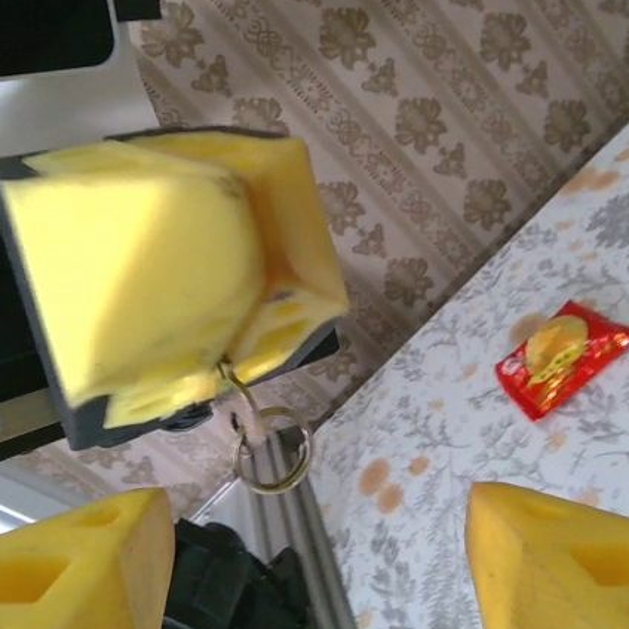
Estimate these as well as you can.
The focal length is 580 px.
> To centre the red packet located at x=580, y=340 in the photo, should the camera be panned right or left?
Right
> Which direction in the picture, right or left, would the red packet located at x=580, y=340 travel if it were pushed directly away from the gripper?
Right
